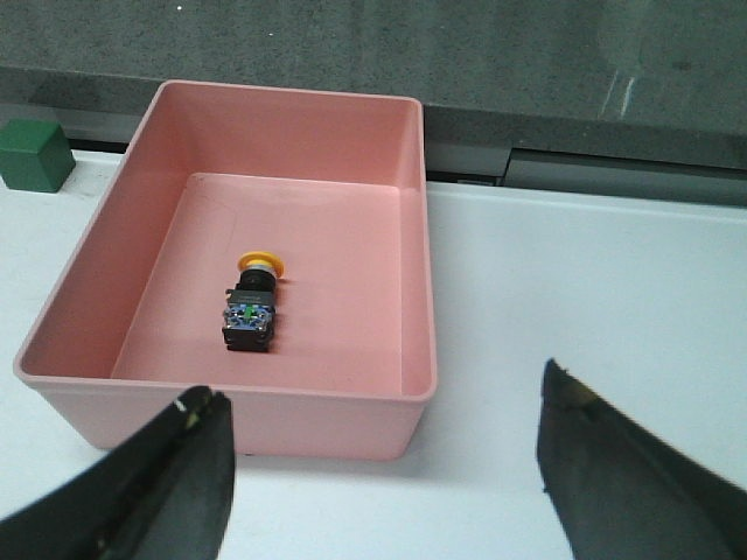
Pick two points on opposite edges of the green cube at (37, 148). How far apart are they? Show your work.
Actual span ≈ 6.5 cm
Edges: (37, 121), (37, 190)
Span in pixels = 190 − 121 = 69 px
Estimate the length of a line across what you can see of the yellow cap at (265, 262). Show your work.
Actual span ≈ 3.5 cm
Edges: (240, 258), (282, 266)
Span in pixels = √((282 − 240)² + (266 − 258)²) = 43 px
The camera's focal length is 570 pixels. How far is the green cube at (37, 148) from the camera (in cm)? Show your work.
Depth = focal length × actual span / span in pixels = 570 × 6.5 / 69 = 53.7 cm
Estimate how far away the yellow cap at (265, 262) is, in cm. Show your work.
Depth = focal length × actual span / span in pixels = 570 × 3.5 / 43 = 46.4 cm
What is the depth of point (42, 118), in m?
0.585
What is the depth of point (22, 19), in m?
0.602
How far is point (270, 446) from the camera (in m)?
0.383
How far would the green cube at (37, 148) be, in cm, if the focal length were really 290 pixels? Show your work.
Depth = focal length × actual span / span in pixels = 290 × 6.5 / 69 = 27.3 cm
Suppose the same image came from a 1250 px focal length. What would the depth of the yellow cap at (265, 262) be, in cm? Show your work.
Depth = focal length × actual span / span in pixels = 1250 × 3.5 / 43 = 101.7 cm
